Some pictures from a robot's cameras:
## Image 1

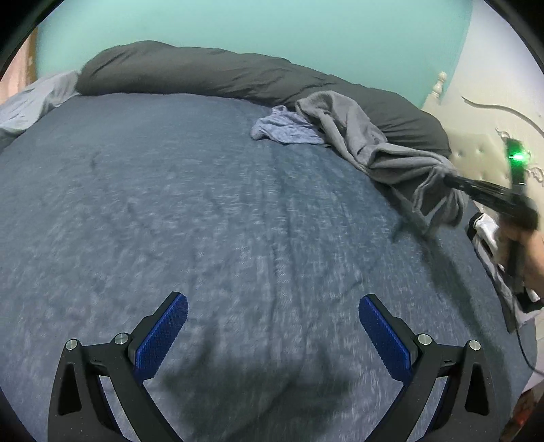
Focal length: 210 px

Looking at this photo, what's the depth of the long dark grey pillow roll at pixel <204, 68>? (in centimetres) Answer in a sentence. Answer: Its depth is about 51.4 cm.
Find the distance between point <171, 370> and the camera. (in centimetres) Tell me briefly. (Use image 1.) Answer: Looks like 14.5 cm.
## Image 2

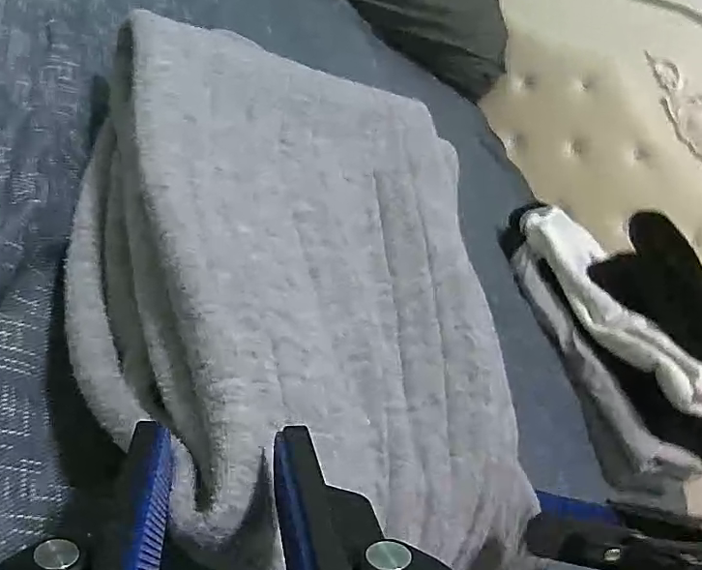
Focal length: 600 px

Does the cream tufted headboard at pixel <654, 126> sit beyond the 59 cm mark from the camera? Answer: Yes.
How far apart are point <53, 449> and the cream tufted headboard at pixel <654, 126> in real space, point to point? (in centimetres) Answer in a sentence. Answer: It's about 112.9 cm.
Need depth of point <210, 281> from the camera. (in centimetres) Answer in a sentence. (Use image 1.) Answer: Its depth is about 21.2 cm.
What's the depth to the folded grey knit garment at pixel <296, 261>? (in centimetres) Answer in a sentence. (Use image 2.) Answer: It's 20.1 cm away.
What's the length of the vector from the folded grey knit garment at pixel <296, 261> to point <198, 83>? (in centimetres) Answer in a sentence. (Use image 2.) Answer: It comes to 8.4 cm.
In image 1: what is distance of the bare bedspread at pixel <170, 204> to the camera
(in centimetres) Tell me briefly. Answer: Around 25.8 cm.
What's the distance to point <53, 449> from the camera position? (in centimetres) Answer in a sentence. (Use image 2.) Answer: The camera is 15.5 cm from point <53, 449>.
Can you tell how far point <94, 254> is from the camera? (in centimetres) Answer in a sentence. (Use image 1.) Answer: I'd estimate 17.7 cm.
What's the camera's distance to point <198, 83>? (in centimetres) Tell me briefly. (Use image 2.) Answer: Close to 22.0 cm.
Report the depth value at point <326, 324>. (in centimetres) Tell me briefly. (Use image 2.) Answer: About 19.4 cm from the camera.
